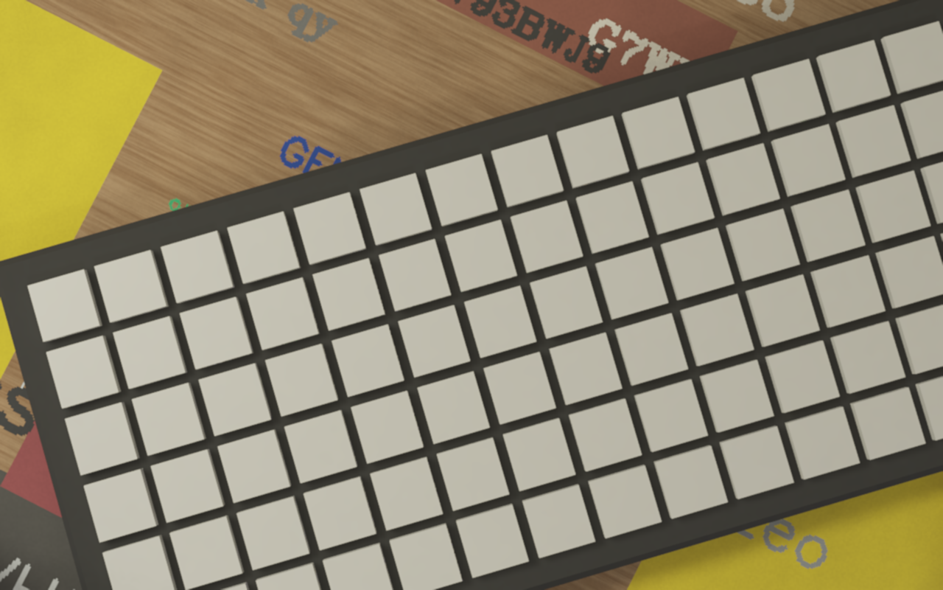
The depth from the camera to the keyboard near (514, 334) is 40 centimeters.
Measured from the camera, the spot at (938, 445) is 40 centimeters away.
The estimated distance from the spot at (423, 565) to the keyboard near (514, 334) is 7 centimeters.
